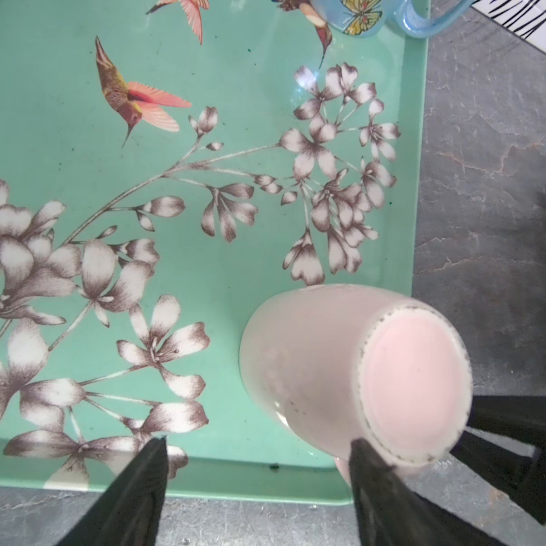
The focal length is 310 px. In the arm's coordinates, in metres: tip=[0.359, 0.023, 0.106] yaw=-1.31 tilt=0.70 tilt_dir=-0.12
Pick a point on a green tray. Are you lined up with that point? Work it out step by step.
Green tray: pixel (23, 94)
Going straight down, the gripper lands at: (208, 396)
Offset right in the image ~ -0.112 m
Offset up in the image ~ 0.163 m
Image right, in the arm's axes = (cos(yaw), sin(yaw)) = (cos(-1.31), sin(-1.31)) = (0.258, -0.966)
Image up, in the arm's axes = (-sin(yaw), cos(yaw)) = (0.966, 0.258)
Move = offset right * image right + offset up * image up = -0.112 * (0.258, -0.966) + 0.163 * (0.966, 0.258) = (0.129, 0.150) m
Target = tip + move = (0.359, 0.023) + (0.129, 0.150) = (0.488, 0.173) m
Distance to move = sqrt(0.129**2 + 0.150**2) = 0.198 m
Lined up (within 0.02 m)? 0.198 >= 0.02, so no
